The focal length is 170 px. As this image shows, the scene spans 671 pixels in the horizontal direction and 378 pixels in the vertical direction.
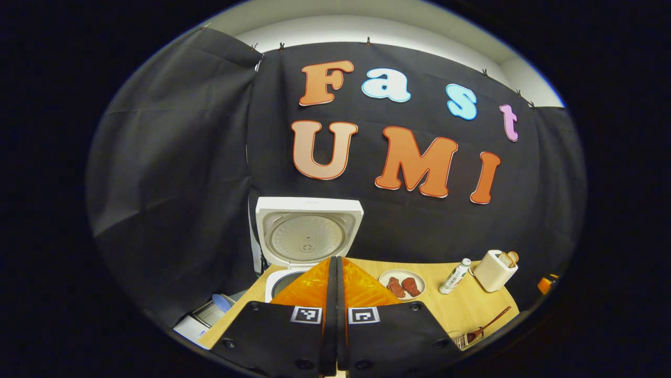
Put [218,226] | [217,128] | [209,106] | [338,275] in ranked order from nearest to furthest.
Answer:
[338,275] < [209,106] < [217,128] < [218,226]

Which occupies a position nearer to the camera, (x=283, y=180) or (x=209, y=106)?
(x=209, y=106)

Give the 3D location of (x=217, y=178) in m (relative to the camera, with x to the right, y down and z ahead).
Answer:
(-0.573, -0.066, 0.672)

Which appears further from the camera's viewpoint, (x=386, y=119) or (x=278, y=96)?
(x=278, y=96)

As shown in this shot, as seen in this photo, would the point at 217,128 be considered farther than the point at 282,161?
No

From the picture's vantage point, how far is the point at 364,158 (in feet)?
2.441

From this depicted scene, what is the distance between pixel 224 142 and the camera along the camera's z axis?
680 millimetres

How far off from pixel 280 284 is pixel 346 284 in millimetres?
390

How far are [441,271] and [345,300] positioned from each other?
83.1cm

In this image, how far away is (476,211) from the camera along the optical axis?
0.642 meters

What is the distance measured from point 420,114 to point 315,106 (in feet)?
1.695

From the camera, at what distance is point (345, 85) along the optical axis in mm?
683

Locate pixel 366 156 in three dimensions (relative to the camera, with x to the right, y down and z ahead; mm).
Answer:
(144, -176, 739)

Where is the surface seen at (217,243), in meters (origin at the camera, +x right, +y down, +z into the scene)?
(-0.608, 0.311, 0.667)

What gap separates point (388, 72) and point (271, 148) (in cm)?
78.4

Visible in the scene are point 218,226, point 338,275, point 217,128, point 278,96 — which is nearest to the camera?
point 338,275

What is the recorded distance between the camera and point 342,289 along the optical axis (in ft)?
0.303

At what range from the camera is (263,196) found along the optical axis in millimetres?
915

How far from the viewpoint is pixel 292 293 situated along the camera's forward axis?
8.7cm

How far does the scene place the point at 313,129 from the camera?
77.2 centimetres

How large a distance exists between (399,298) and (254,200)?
0.933m

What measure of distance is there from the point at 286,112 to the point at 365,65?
517 millimetres

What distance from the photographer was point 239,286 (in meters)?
0.815
